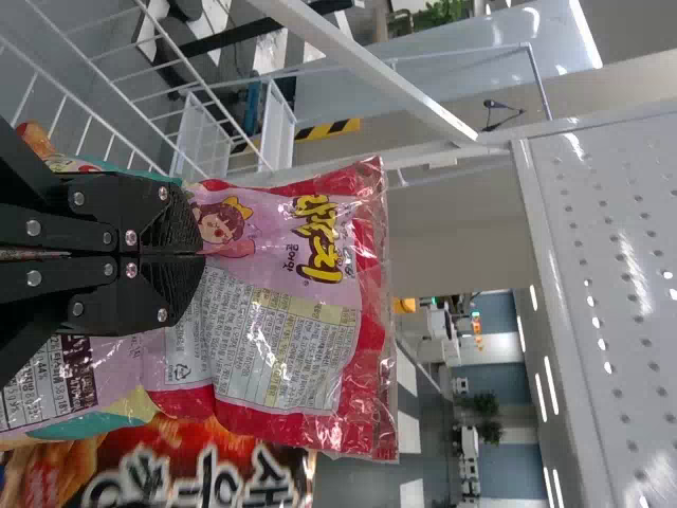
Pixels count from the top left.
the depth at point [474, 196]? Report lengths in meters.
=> 1.624 meters
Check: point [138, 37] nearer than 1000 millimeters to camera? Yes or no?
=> no
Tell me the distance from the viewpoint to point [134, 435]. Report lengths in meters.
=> 0.251 meters
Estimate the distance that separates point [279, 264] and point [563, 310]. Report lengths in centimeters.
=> 24.2 centimeters
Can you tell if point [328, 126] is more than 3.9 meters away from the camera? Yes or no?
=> no
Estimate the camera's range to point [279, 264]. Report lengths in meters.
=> 0.157 meters
